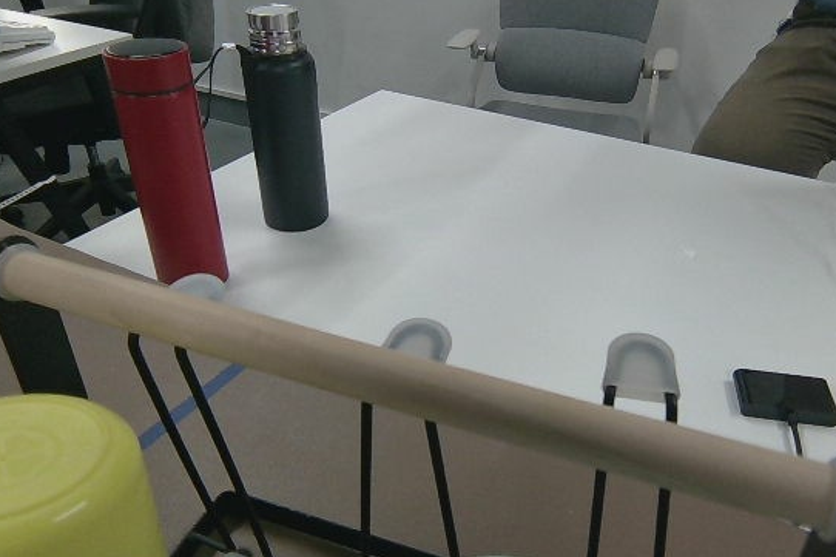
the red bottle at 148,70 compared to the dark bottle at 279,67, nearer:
the red bottle
